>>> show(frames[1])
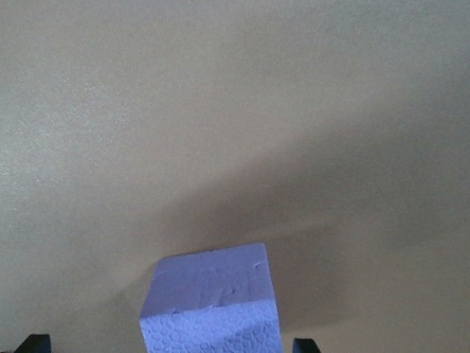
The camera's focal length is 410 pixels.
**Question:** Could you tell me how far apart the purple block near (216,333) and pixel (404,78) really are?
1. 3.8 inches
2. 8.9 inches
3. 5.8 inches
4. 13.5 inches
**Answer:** 3

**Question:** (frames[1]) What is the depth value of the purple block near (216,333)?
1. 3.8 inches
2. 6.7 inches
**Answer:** 2

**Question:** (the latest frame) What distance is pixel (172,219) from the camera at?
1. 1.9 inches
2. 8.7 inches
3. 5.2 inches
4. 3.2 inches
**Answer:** 2

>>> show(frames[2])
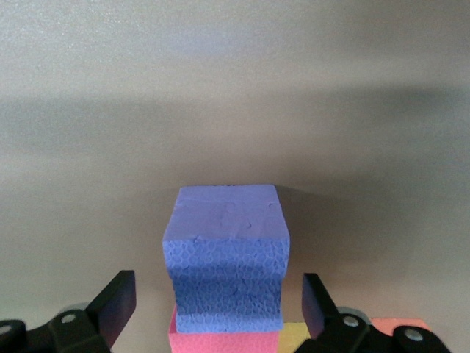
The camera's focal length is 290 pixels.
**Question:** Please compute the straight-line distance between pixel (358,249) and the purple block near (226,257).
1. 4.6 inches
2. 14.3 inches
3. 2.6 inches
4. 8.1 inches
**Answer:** 1

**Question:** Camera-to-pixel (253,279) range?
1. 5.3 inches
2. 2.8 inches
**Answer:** 1

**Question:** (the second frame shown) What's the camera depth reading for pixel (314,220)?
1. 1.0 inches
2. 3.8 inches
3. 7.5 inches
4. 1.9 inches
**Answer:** 3

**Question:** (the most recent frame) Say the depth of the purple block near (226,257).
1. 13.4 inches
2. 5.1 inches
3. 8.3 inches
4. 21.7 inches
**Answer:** 2

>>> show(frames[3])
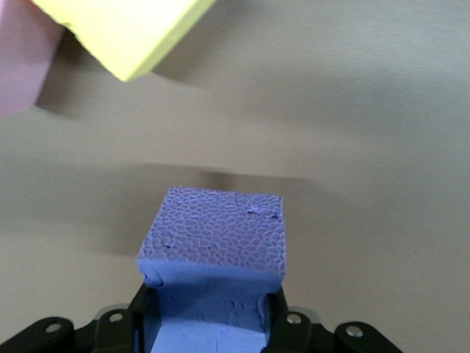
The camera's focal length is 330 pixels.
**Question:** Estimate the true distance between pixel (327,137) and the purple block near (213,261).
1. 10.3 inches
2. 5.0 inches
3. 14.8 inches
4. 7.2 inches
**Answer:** 2

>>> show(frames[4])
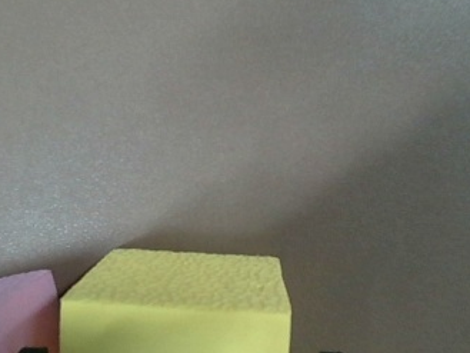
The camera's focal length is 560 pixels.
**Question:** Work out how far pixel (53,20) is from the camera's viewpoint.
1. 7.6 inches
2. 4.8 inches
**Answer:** 1

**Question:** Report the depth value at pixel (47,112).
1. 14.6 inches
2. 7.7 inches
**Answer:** 2

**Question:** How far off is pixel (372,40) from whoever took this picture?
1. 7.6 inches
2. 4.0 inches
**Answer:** 1

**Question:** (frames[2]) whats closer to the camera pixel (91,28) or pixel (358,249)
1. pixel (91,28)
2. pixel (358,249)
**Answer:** 1

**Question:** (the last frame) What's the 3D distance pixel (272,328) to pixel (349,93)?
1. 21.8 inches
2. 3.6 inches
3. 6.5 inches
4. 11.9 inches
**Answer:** 2

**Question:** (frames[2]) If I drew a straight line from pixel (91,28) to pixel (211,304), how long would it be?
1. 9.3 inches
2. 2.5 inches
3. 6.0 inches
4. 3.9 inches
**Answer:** 3

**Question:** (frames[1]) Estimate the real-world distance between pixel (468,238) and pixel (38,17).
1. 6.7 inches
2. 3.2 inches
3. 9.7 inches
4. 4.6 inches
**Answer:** 3

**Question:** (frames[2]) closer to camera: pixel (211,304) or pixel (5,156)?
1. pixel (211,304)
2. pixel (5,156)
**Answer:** 1

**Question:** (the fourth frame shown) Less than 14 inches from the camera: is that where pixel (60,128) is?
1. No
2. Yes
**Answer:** 2

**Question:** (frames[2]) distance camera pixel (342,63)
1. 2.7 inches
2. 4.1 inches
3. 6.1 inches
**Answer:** 3

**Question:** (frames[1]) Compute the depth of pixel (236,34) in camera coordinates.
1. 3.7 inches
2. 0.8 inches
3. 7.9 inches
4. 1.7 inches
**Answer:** 3

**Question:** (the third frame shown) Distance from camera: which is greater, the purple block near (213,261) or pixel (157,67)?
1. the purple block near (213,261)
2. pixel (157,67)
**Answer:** 2

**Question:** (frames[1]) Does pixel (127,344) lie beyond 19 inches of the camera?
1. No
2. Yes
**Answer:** 1

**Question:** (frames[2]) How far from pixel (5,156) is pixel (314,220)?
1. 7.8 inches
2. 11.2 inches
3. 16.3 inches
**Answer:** 1

